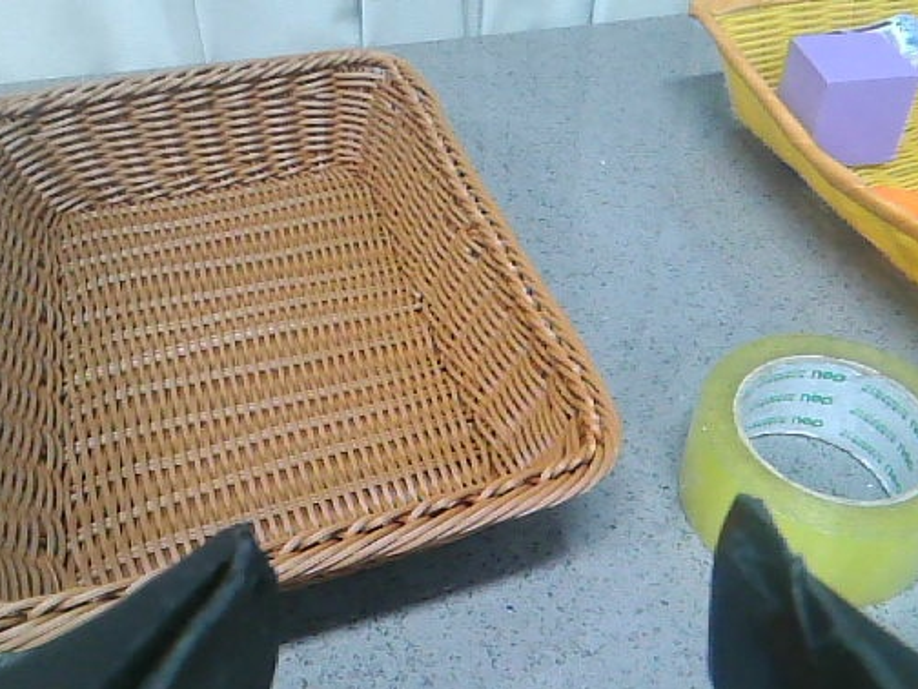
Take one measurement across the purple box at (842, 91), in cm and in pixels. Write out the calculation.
True size ≈ 7.8 cm
Opposite edges: (783, 71), (907, 113)
Size in the image = √((907 − 783)² + (113 − 71)²) = 131 px
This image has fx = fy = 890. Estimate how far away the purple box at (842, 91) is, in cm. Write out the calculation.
Distance = focal length × true size / size in the image = 890 × 7.8 / 131 = 53.0 cm
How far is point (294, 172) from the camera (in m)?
0.53
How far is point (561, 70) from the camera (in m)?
0.67
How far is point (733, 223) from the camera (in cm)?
53.7
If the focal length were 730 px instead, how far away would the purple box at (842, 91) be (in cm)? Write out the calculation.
Distance = focal length × true size / size in the image = 730 × 7.8 / 131 = 43.5 cm
